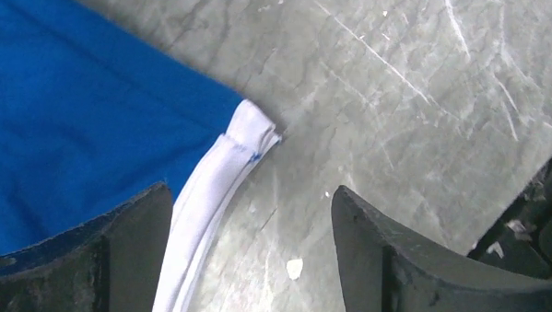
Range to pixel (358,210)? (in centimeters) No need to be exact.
11 cm.

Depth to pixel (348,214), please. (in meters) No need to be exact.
0.12 m.

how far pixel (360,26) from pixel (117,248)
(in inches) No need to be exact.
7 in.

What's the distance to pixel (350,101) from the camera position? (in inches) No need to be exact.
8 in.

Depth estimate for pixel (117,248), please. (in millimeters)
95 mm.

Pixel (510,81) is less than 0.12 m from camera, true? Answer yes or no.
No.

